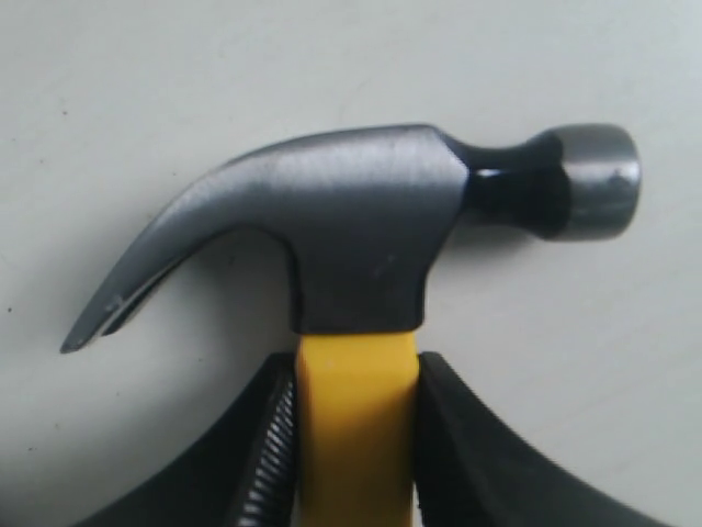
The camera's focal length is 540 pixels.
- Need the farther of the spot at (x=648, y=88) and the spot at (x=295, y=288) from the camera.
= spot at (x=648, y=88)
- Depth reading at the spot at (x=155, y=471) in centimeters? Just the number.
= 12.5
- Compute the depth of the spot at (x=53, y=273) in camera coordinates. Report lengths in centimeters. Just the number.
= 11.9
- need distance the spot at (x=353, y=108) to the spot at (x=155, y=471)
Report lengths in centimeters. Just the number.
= 9.4
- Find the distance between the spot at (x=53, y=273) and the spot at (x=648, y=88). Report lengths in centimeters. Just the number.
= 13.5
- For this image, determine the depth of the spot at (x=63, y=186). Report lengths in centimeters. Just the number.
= 11.7
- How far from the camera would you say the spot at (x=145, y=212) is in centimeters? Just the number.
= 11.8
